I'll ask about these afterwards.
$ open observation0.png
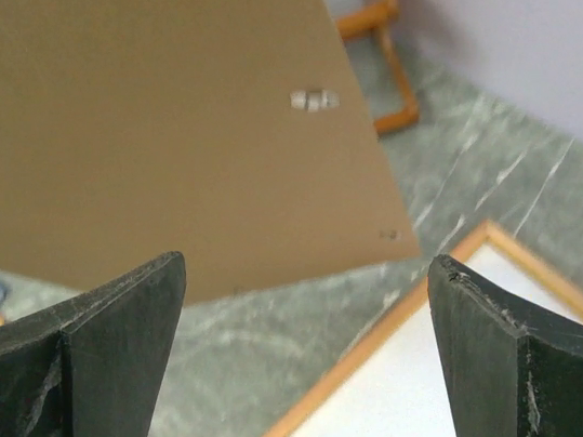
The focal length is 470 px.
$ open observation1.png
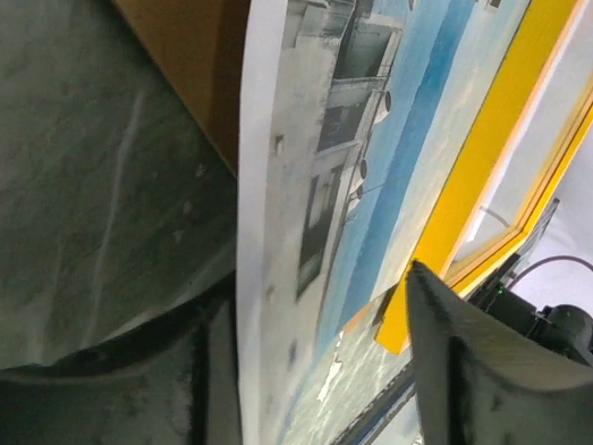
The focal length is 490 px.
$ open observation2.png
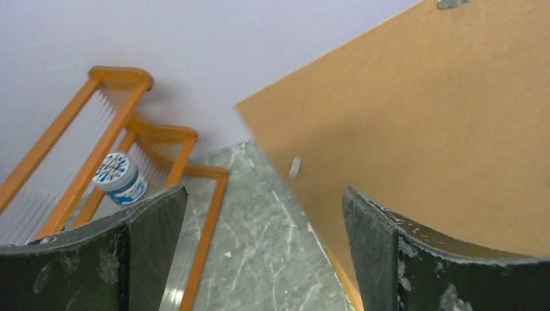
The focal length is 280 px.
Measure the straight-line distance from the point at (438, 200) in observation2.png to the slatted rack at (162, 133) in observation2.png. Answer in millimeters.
494 millimeters
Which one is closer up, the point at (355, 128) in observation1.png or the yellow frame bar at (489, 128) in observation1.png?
The point at (355, 128) in observation1.png
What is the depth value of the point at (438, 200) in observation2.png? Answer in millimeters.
263 millimeters
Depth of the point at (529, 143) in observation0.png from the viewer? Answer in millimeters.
536 millimeters
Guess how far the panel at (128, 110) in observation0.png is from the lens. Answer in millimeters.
213 millimeters
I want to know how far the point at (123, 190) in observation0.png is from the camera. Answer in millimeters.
279 millimeters
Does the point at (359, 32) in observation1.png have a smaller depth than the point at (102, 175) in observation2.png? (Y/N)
Y
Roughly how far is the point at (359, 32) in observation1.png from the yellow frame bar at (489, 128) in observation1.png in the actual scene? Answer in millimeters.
139 millimeters
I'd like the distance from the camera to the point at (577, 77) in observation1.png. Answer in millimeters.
403 millimeters
